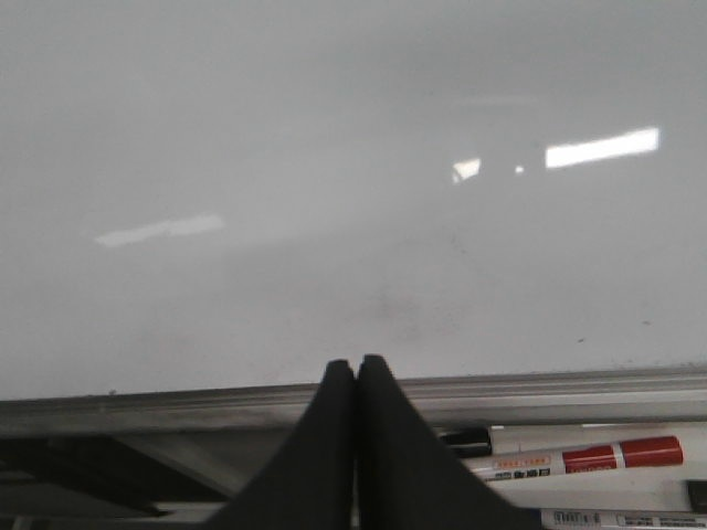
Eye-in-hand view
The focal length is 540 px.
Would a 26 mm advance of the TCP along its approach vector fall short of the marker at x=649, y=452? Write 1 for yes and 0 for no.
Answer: 1
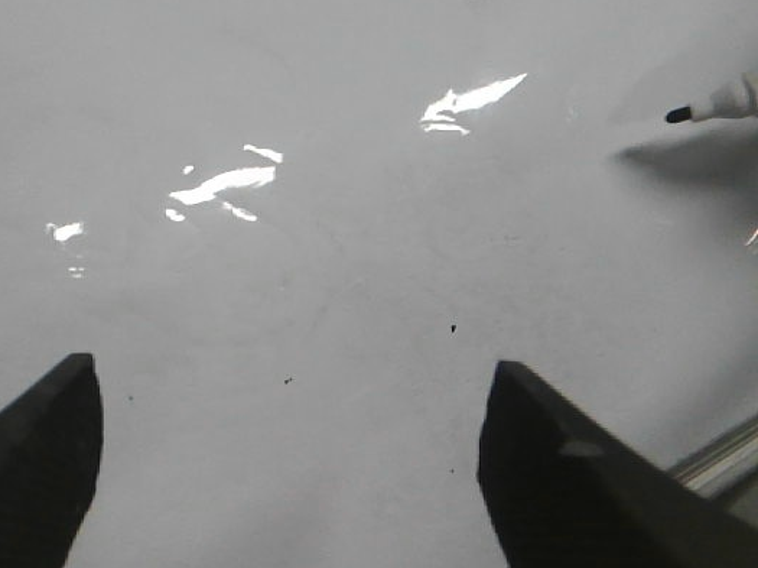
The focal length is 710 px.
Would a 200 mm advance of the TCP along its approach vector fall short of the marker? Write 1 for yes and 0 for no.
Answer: 0
